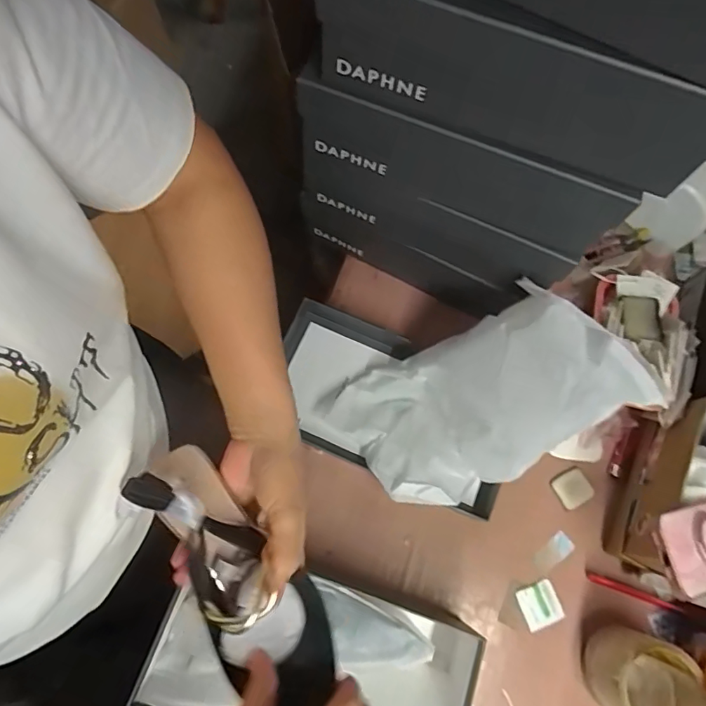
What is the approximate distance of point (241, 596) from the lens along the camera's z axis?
1.147 ft

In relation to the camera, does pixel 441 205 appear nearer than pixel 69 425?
No

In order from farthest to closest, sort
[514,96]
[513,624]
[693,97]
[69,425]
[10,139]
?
[513,624]
[514,96]
[693,97]
[69,425]
[10,139]

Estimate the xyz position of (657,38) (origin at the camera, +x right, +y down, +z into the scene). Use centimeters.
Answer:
(18.2, -18.8, 30.1)

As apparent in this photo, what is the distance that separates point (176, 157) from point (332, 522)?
0.433 meters

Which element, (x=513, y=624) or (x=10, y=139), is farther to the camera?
(x=513, y=624)

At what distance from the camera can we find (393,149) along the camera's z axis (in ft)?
1.495

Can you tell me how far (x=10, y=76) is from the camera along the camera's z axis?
0.676 feet

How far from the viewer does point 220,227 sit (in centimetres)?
35.5

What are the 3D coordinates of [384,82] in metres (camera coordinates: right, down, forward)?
(0.025, -0.213, 0.396)

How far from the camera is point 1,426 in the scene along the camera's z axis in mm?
231

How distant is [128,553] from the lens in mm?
404

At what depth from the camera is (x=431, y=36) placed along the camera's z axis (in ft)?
1.141

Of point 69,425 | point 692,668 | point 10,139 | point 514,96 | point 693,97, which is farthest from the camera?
point 692,668

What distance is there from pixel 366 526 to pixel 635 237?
518 mm

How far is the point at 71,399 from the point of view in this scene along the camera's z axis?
27.2cm

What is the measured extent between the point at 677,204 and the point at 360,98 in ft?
1.462

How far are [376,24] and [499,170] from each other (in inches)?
6.10

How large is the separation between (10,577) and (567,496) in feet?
1.821

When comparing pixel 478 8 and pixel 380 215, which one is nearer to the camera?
pixel 478 8

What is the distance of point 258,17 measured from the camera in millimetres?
1569

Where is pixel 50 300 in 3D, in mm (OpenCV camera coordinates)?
(-148, -26, 246)

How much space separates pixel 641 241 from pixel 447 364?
356mm
